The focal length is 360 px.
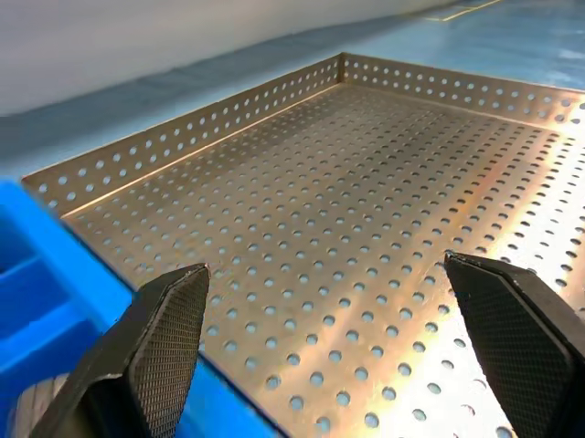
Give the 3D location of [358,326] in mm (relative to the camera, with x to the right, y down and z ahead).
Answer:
(37, 62, 212)

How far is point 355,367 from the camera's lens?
7.55 inches

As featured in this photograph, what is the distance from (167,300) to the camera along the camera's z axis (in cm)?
7.7

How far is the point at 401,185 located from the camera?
32.2cm

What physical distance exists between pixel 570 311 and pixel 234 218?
0.251 m

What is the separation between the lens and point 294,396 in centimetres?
18.1

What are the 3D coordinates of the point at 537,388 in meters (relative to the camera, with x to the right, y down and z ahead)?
(0.045, 0.032, 0.068)

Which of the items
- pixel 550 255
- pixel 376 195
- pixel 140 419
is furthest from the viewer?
pixel 376 195

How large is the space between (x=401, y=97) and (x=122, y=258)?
15.10 inches

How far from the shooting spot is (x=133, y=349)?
0.064 metres

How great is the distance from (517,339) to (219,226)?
0.242m

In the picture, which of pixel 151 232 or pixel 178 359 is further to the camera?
pixel 151 232

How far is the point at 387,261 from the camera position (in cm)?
25.5

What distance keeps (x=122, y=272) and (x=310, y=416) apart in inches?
6.41

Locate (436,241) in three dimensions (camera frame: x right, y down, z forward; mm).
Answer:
(102, 16, 264)

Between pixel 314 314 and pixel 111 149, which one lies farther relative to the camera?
pixel 111 149

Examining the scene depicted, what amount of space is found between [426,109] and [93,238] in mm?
383

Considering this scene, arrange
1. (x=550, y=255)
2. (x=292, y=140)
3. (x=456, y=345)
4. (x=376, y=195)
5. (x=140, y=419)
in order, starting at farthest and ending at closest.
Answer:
(x=292, y=140), (x=376, y=195), (x=550, y=255), (x=456, y=345), (x=140, y=419)

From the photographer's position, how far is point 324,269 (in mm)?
249

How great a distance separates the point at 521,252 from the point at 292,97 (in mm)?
317

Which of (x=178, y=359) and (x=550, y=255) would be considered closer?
(x=178, y=359)

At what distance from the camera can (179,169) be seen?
0.358 metres

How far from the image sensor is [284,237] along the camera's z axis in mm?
277
